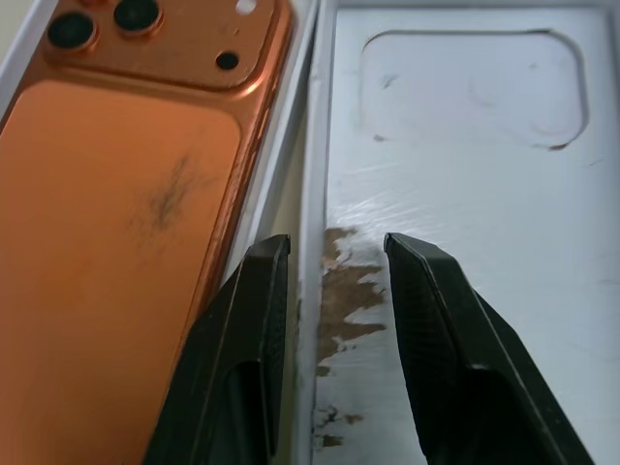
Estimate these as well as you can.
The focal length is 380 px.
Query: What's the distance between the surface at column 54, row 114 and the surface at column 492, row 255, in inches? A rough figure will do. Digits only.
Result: 5
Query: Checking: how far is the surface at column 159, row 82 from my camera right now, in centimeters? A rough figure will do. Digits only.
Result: 11
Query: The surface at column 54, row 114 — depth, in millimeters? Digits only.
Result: 111
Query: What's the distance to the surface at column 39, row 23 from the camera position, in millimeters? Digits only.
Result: 124
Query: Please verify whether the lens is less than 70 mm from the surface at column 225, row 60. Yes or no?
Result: no
